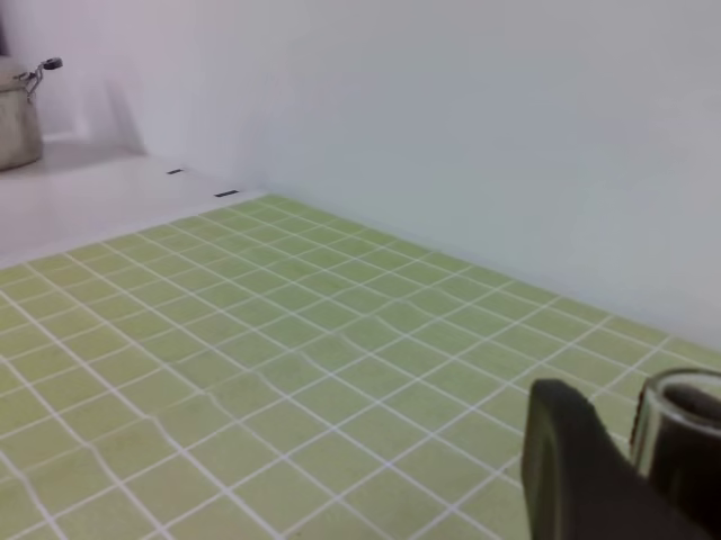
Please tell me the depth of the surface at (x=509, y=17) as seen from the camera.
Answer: Its depth is about 56.1 centimeters.
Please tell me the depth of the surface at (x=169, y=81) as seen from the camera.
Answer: Its depth is about 100.2 centimeters.
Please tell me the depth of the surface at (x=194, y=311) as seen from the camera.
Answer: Its depth is about 58.0 centimeters.
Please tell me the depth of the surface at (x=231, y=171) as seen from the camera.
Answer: Its depth is about 95.0 centimeters.
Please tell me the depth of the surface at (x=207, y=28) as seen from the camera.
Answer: Its depth is about 88.7 centimeters.
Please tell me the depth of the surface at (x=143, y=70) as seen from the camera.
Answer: Its depth is about 104.9 centimeters.
